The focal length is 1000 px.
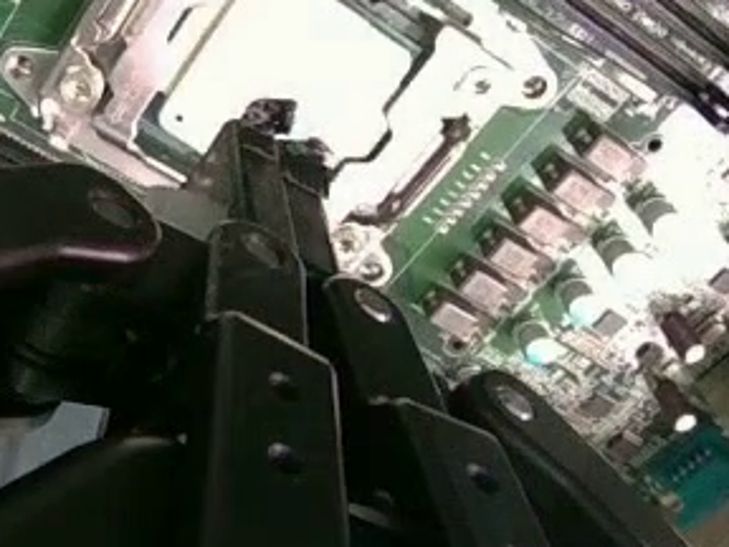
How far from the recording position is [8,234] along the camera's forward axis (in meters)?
0.095

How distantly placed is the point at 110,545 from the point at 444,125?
0.528 ft

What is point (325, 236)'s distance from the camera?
0.462ft

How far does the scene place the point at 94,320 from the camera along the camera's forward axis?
4.15 inches

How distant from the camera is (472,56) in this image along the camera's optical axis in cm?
20.9

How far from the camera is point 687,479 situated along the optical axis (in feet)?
0.933

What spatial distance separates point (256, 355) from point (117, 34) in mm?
122

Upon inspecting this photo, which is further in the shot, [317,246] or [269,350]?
[317,246]

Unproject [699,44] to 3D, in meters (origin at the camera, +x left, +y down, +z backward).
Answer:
(-0.067, -0.047, -0.217)

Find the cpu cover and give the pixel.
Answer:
[137, 16]

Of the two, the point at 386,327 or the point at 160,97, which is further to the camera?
the point at 160,97

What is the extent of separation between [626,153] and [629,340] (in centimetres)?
5.8

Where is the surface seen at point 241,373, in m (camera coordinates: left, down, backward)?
(0.011, 0.009, -0.091)

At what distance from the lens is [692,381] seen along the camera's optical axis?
10.79 inches

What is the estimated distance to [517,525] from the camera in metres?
0.093

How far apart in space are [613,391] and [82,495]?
213 millimetres

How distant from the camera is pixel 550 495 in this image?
4.41 inches

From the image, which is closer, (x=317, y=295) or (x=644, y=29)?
(x=317, y=295)
